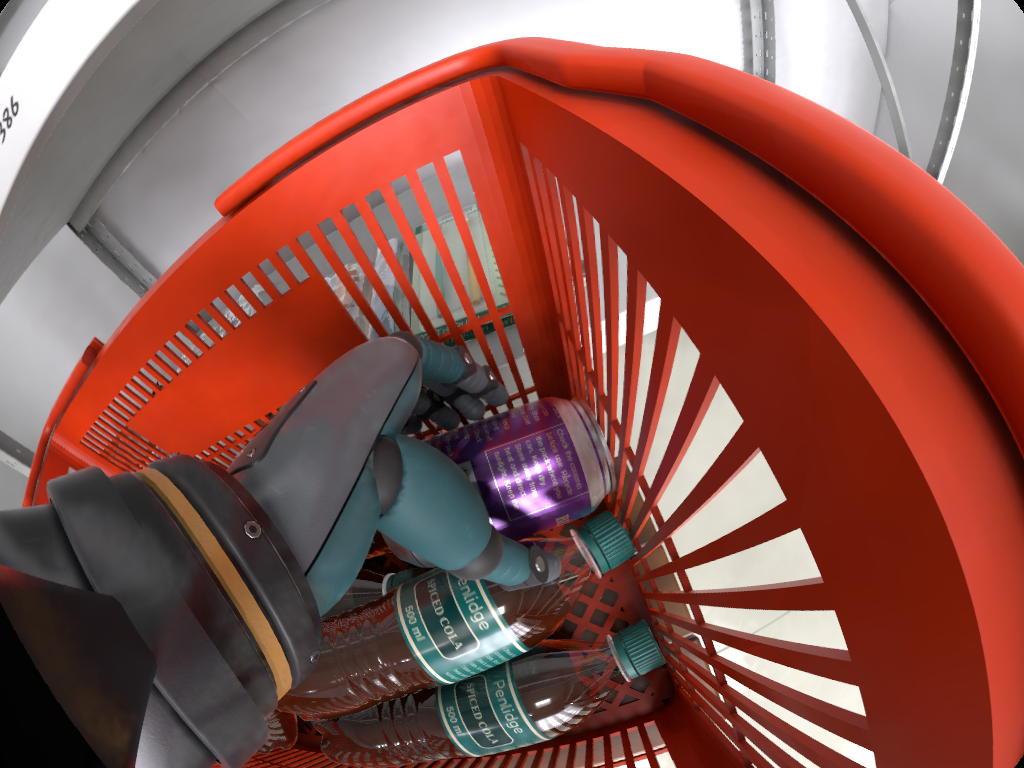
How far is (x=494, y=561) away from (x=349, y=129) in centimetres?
16.8

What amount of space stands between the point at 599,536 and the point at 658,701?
133mm

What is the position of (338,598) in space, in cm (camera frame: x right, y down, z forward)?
(-4.0, 5.0, 7.3)

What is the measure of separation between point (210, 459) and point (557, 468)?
10.10 inches

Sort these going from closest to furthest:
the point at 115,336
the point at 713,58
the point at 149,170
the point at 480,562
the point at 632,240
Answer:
the point at 632,240
the point at 480,562
the point at 115,336
the point at 149,170
the point at 713,58

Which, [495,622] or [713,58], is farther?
[713,58]

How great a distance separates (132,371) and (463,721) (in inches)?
10.97

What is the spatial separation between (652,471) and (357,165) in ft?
2.173

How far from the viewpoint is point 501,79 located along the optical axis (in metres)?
0.103

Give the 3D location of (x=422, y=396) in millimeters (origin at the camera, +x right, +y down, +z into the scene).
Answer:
(-49, 7, 205)

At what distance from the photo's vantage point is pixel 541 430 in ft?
0.561

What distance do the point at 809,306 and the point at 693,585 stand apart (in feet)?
2.178

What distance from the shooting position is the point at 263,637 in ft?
0.146

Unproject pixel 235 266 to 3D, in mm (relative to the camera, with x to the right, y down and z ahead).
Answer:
(-127, -54, 137)

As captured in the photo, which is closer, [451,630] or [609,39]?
[451,630]

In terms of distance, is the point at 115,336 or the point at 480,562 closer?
the point at 480,562

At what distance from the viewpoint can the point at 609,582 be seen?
0.737ft

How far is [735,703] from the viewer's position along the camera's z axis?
7.3 centimetres

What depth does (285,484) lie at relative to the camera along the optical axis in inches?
2.70

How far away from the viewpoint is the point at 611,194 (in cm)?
6.9

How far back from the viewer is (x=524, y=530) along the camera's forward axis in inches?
6.68

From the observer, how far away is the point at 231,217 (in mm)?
123

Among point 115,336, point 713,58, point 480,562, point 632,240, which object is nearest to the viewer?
point 632,240
